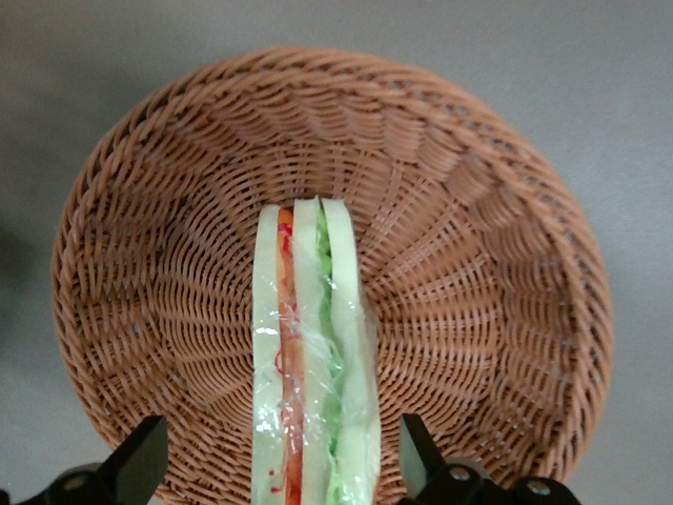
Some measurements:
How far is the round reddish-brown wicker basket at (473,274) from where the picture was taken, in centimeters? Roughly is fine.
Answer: It's roughly 23 centimeters from the lens.
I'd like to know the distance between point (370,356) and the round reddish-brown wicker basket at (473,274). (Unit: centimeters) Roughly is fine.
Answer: Best guess: 8 centimeters.
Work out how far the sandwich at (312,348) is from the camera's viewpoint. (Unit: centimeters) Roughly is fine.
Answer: Roughly 17 centimeters from the viewpoint.
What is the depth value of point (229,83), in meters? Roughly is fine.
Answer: 0.18 meters.
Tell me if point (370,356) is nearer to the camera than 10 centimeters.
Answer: no
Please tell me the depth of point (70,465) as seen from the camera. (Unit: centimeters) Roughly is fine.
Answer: 34 centimeters from the camera.
